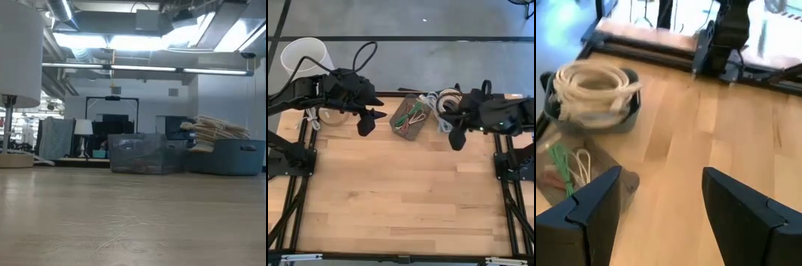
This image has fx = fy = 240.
Q: Depth of the grey tub located at [594, 111] from the viewer?
[A] 43.8 centimeters
[B] 149.3 centimeters
[C] 80.8 centimeters
A: [A] 43.8 centimeters
Q: Which of the surface at [699, 95] and the surface at [608, 191] is at the greater distance from the camera?
[A] the surface at [608, 191]
[B] the surface at [699, 95]
A: [B] the surface at [699, 95]
Q: From where the camera stands, is the surface at [650, 73] or the surface at [722, 12] closer?
[A] the surface at [722, 12]
[B] the surface at [650, 73]
A: [A] the surface at [722, 12]
Q: Check whether the distance from the camera to the surface at [749, 123] is below 20 centimeters.
[A] Yes
[B] No
A: [B] No
Q: Does the surface at [739, 139] fall at a range of less than 30 centimeters from the camera?
[A] Yes
[B] No
A: [B] No
Q: Please verify whether the lens is less than 70 centimeters from the surface at [587, 133].
[A] No
[B] Yes
A: [B] Yes
Q: Determine the distance from the grey tub located at [594, 111] to the surface at [722, 12].
[A] 37.6 centimeters
[B] 8.5 centimeters
[C] 17.9 centimeters
[D] 4.0 centimeters
A: [A] 37.6 centimeters
